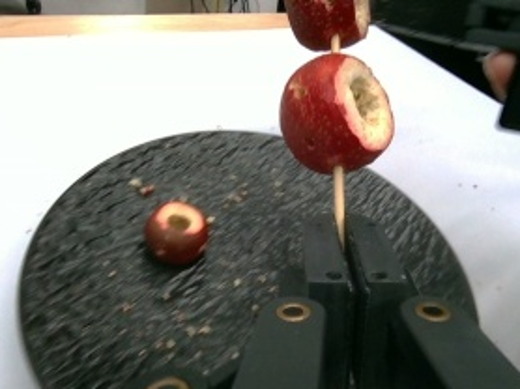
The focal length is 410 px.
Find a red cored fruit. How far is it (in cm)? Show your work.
Location: (337, 116)
Edges: (315, 58), (353, 169)
Size in pixels = √((353 − 315)² + (169 − 58)²) = 117 px
True size ≈ 2.5 cm
Depth = focal length × true size ÷ size in pixels = 410 × 2.5 ÷ 117 = 8.8 cm
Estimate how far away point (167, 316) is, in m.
0.173
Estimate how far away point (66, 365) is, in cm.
14.0
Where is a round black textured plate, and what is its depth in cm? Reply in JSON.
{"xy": [124, 315], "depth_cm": 16.6}
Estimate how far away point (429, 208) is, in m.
0.295
